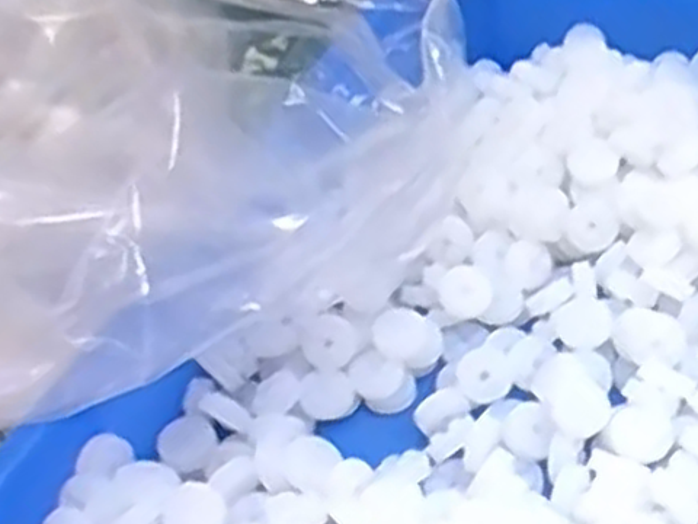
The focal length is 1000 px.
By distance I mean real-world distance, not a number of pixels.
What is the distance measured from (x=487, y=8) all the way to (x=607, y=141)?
0.401ft

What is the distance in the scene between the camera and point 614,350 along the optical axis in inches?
14.38

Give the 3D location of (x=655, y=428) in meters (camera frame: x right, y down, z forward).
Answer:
(0.104, 0.057, 0.326)

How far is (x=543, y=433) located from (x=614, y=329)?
5.1cm

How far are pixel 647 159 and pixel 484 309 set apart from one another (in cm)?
9.7

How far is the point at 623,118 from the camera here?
16.65 inches

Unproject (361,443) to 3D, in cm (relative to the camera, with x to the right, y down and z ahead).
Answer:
(0.5, 7.0, 38.0)

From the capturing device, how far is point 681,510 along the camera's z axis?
29.7 centimetres

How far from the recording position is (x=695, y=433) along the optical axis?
1.049ft

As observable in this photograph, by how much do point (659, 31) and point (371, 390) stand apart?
237 mm

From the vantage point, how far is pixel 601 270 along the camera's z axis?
0.392 meters

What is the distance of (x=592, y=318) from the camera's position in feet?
1.235

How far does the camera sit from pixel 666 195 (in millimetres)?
393

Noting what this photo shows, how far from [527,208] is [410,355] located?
0.080 m

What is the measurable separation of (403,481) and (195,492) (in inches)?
2.75

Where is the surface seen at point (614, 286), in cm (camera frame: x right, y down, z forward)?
(10.5, 1.0, 38.4)

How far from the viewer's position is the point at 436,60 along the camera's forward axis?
0.364 m

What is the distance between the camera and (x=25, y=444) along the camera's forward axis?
0.323m
